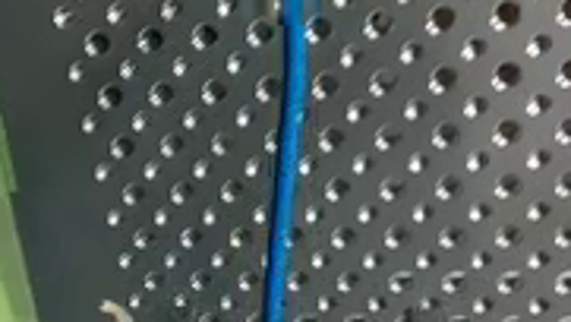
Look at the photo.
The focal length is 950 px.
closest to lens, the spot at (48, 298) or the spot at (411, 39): the spot at (411, 39)
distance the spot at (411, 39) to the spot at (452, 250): 8.2 centimeters
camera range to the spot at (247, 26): 32.3 centimeters
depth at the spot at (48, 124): 35.8 centimeters
